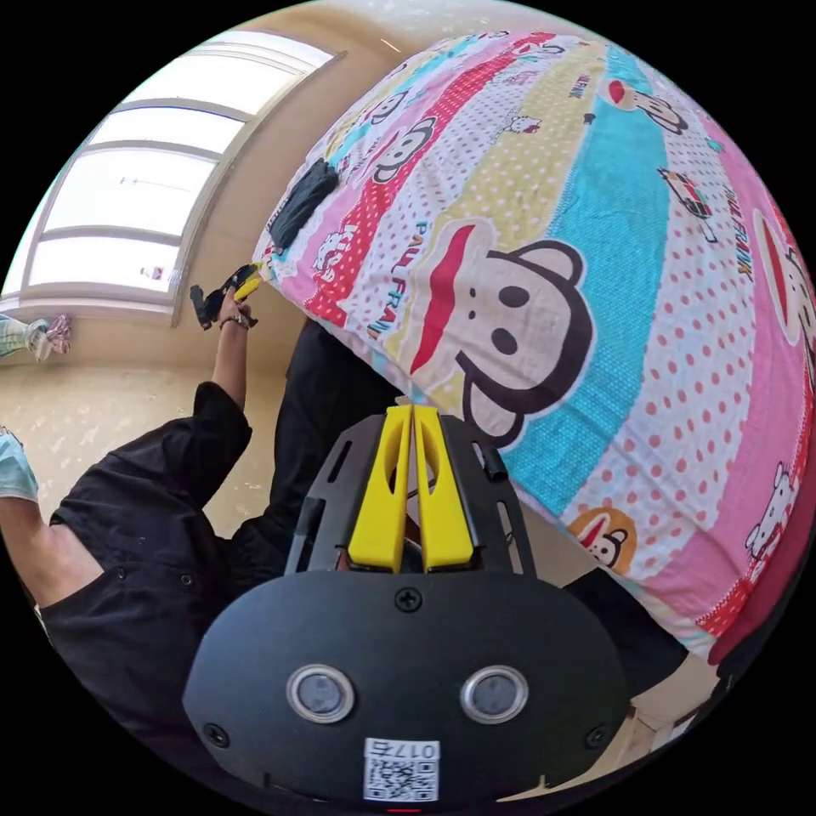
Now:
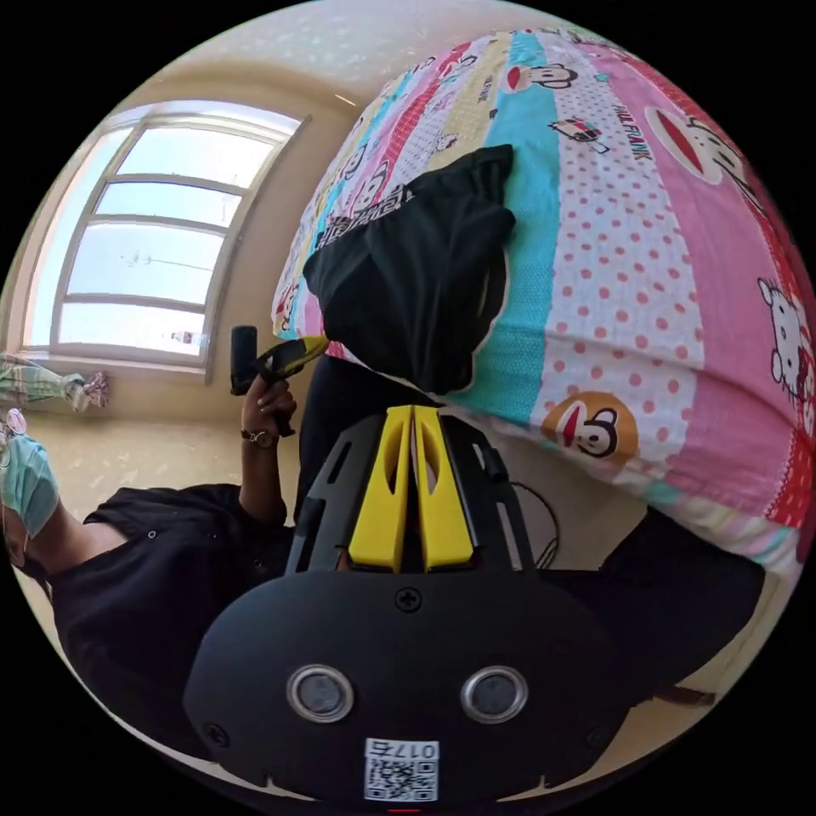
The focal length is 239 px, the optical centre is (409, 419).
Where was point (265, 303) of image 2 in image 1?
[248, 240]
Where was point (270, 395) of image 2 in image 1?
moved
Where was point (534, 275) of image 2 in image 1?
[620, 370]
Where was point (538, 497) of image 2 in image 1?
hidden
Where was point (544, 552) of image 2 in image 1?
hidden
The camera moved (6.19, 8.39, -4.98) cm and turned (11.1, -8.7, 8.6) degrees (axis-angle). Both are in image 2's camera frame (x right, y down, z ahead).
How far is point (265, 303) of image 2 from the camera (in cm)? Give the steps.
In image 1: (248, 240)
Lens distortion: too large to triangulate
Depth ~ 115.3 cm
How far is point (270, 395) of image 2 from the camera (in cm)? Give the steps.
In image 1: it moved, so can't triangulate
Depth ~ 32.9 cm
